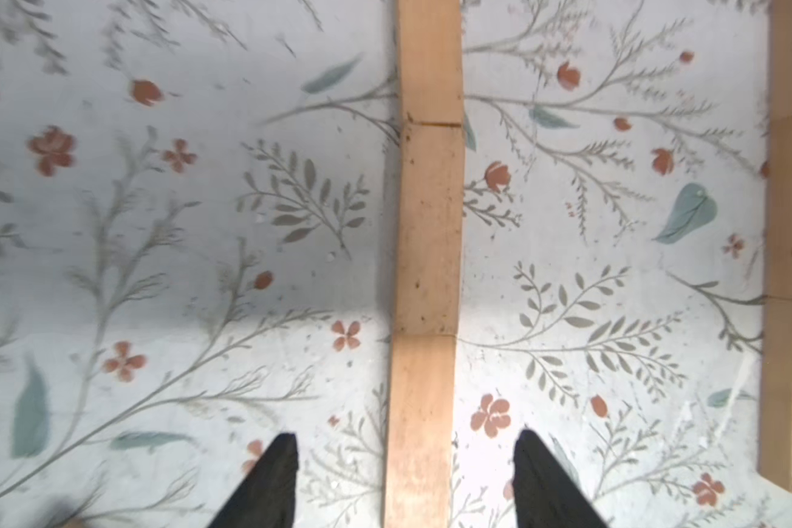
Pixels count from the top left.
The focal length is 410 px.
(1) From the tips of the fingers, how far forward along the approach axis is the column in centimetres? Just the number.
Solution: 7.3
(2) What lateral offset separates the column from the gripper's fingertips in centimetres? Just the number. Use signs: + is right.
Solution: 0.9
